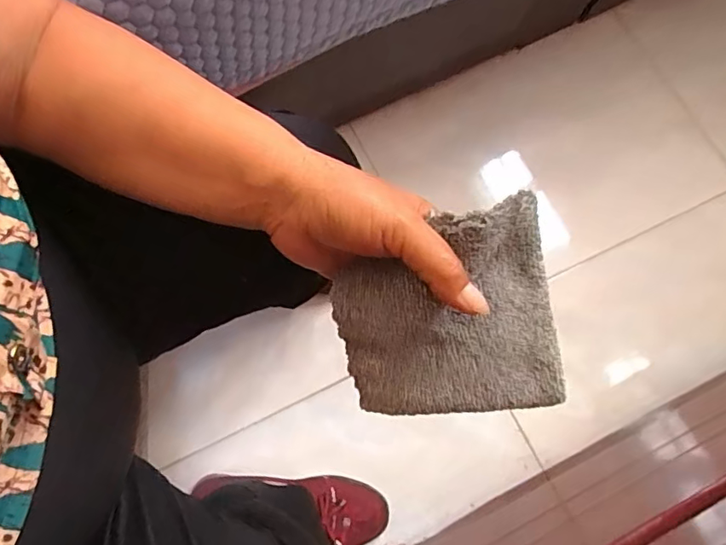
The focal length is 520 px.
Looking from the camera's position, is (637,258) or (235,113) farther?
(637,258)

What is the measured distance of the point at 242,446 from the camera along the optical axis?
638 millimetres

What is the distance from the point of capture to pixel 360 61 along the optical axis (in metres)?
0.612

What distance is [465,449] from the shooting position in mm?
689

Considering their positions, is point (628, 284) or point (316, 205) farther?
point (628, 284)

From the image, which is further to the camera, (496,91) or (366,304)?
(496,91)

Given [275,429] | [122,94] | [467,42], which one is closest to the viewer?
[122,94]

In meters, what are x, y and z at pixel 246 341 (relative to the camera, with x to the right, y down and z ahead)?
(-0.161, 0.095, 0.695)

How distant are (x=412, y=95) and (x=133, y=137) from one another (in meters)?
0.610

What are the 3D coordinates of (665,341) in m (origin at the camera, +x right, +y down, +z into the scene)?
(0.409, 0.095, 0.760)

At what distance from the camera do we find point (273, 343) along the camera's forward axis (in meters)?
0.698

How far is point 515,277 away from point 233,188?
163mm

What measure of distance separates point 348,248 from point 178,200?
10.1 cm

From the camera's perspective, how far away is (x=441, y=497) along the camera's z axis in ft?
2.180

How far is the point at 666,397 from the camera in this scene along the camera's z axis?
73.7 cm

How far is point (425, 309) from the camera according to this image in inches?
11.45

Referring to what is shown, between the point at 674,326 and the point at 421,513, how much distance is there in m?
0.435

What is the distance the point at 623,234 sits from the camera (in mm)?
797

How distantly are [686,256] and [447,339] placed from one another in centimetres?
65.0

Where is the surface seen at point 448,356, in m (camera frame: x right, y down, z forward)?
(0.047, 0.047, 0.296)

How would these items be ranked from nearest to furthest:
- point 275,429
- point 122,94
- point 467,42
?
point 122,94 < point 275,429 < point 467,42

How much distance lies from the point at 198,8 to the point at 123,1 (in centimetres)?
5.7

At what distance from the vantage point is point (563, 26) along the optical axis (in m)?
0.883
